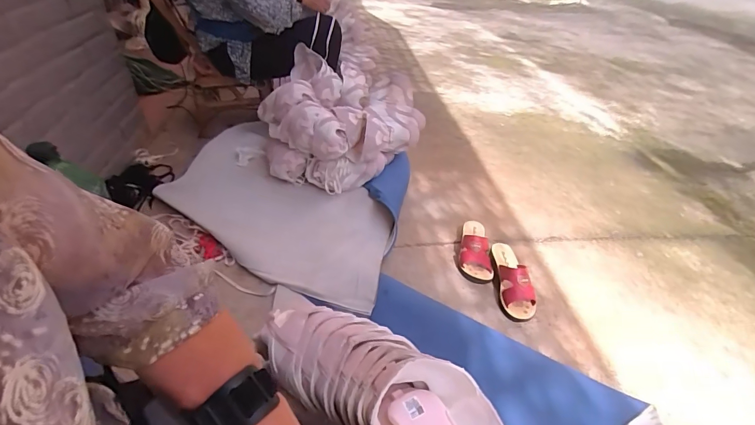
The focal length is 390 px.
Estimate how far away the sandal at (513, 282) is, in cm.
102.3
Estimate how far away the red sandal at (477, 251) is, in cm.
111.8
